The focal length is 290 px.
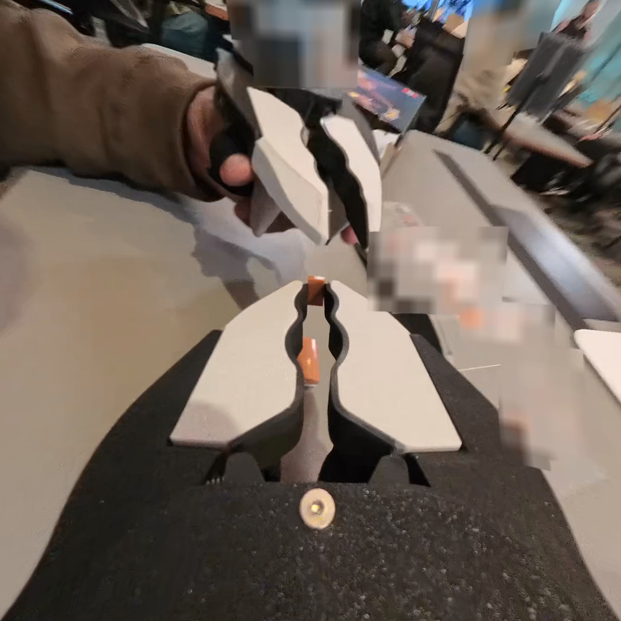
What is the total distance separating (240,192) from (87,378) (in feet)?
0.46

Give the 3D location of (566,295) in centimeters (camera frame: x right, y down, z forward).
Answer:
(35.1, -2.2, 39.4)

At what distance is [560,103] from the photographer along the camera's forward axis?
3.59 meters

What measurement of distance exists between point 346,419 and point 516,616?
0.128ft

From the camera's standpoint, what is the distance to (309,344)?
209 mm

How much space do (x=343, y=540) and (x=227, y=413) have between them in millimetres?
36

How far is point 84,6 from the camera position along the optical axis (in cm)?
31.6

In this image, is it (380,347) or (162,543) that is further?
(380,347)

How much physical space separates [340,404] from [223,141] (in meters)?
0.15

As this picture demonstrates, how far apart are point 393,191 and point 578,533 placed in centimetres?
40.9

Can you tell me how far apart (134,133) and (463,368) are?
31.5 cm

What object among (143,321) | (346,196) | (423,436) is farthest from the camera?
(143,321)

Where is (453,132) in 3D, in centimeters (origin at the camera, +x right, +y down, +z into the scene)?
(100.6, -125.7, 200.5)

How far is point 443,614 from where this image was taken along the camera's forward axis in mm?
41

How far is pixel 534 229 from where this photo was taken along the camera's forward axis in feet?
1.66

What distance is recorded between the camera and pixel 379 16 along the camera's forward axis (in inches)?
122.12

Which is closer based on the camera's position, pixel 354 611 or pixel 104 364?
pixel 354 611

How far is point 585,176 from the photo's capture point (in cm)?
293.3

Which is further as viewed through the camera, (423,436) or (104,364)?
(104,364)

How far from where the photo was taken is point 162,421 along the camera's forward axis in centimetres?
6.9

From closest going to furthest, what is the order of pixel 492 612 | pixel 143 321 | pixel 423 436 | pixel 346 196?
pixel 492 612 → pixel 423 436 → pixel 346 196 → pixel 143 321

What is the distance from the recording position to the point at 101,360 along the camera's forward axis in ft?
0.58

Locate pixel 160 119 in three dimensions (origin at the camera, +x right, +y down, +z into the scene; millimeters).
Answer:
(-115, -148, 224)
